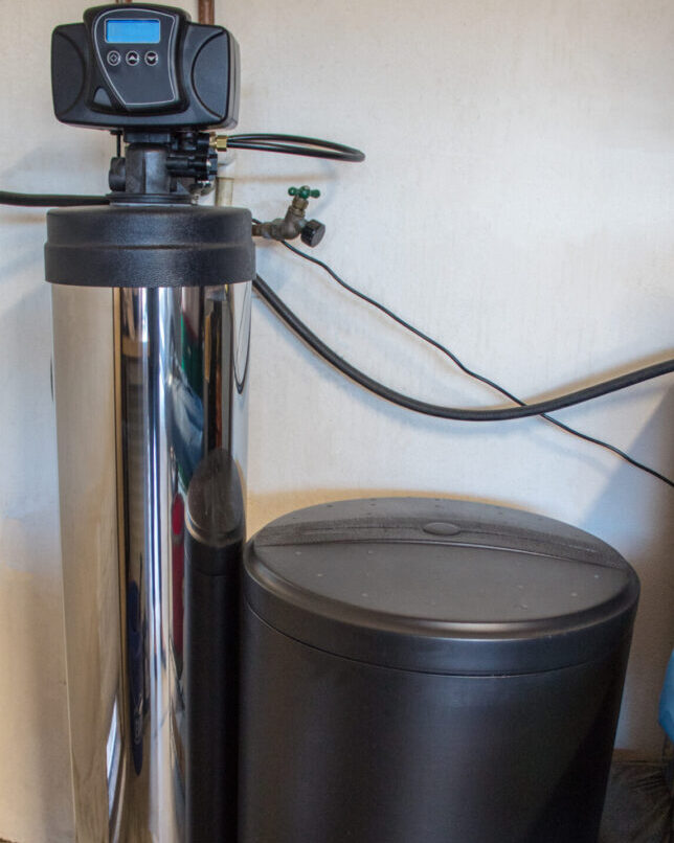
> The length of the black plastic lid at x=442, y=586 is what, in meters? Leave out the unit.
0.467
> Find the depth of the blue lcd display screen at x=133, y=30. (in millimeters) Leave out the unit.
1495
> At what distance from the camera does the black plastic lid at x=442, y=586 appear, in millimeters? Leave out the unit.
1477
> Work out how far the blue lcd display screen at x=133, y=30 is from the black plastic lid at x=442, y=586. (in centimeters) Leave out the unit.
76.1
